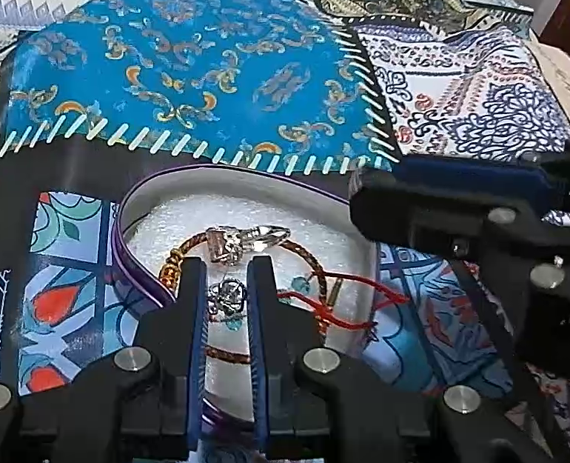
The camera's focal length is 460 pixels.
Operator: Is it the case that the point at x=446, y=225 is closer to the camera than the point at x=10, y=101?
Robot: yes
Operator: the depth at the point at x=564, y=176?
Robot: 0.130 m
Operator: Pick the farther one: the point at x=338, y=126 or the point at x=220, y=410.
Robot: the point at x=338, y=126
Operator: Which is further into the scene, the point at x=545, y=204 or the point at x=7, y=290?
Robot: the point at x=7, y=290
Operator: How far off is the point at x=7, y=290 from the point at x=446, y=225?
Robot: 0.153 m
